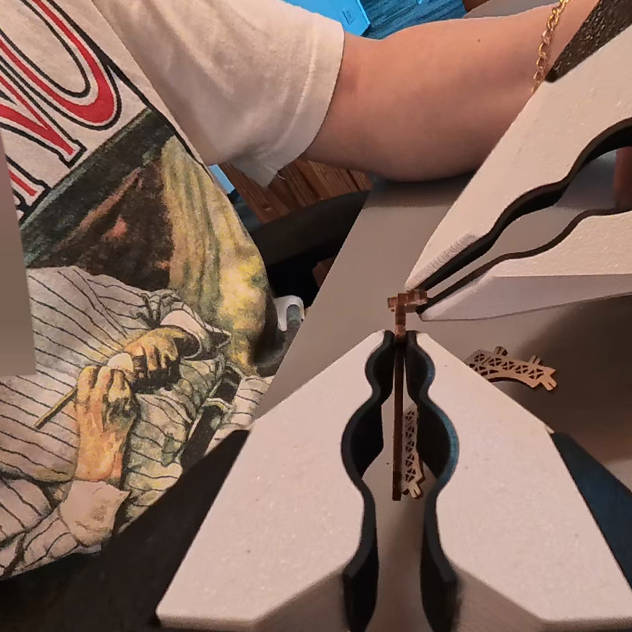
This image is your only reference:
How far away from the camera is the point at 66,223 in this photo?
1.053 feet

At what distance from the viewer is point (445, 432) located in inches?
3.57

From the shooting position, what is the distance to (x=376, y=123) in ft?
1.205

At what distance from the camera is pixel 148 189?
0.361 metres

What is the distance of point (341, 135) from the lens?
387 mm

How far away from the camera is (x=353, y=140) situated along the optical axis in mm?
384

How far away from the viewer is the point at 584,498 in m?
0.072

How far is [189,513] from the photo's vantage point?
79mm

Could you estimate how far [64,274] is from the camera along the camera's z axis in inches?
12.56
